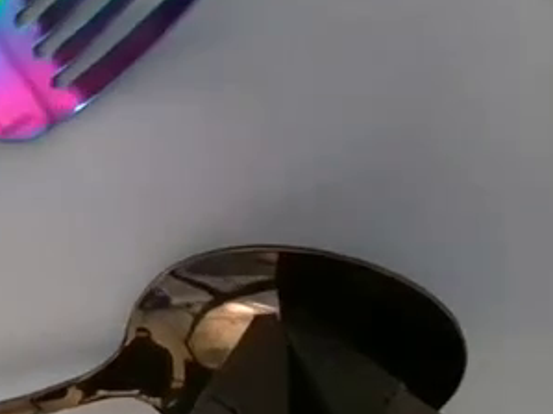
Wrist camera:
Prompt: camera to the point at (165, 276) distance pls
Response: Its depth is about 115 millimeters.

Prompt: camera to the point at (313, 80) distance pls
Response: Its depth is about 105 millimeters.

Prompt: camera to the point at (485, 350) distance pls
Response: Its depth is about 113 millimeters.

Prompt: camera to the point at (258, 111) distance pls
Response: Its depth is about 108 millimeters.

Prompt: camera to the point at (291, 69) distance pls
Response: Its depth is about 105 millimeters.

Prompt: camera to the point at (520, 74) distance pls
Response: Its depth is about 101 millimeters.

